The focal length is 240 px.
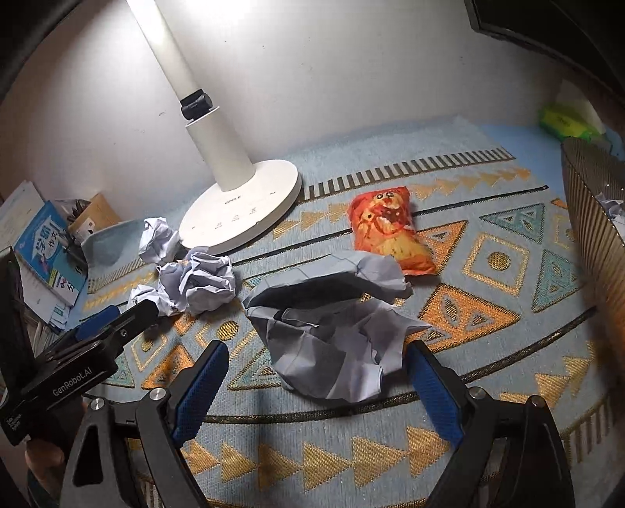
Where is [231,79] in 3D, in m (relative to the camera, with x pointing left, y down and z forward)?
(0.105, -0.249, 0.214)

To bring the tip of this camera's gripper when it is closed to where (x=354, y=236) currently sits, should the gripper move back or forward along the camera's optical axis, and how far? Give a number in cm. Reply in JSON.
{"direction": "forward", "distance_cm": 5.2}

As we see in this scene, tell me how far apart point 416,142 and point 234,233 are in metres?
0.24

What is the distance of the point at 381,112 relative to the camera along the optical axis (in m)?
0.26

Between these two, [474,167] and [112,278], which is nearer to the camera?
[474,167]

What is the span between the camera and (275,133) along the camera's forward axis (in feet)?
0.92

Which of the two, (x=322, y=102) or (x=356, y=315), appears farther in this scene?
(x=322, y=102)

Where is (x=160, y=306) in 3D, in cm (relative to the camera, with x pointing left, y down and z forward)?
(13.0, 2.5, 17.1)

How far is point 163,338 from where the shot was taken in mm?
179

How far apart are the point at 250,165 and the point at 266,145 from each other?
5.7 cm

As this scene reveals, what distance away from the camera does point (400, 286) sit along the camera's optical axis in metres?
0.07

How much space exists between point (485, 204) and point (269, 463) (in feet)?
0.80

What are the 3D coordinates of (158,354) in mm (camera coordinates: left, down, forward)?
(136, 67, 169)

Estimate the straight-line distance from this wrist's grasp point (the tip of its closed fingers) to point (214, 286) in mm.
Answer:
81

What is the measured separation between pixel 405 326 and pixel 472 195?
0.16m

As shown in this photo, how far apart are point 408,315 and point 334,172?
18.3 cm

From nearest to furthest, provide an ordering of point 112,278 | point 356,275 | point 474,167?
point 356,275 < point 474,167 < point 112,278

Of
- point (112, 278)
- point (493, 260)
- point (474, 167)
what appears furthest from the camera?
point (112, 278)

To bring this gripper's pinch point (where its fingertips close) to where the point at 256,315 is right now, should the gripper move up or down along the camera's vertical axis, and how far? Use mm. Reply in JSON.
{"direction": "up", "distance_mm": 21}

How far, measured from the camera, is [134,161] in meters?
0.27

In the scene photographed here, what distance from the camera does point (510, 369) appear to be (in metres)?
0.09

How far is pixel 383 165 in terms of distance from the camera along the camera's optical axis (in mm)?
233

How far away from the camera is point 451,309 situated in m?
0.12

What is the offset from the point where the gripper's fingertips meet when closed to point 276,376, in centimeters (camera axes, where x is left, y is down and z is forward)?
(2.4, 2.2, 0.4)

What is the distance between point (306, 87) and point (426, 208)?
21.7 cm

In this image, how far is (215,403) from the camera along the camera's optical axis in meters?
0.13

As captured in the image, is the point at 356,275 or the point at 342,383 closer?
the point at 356,275
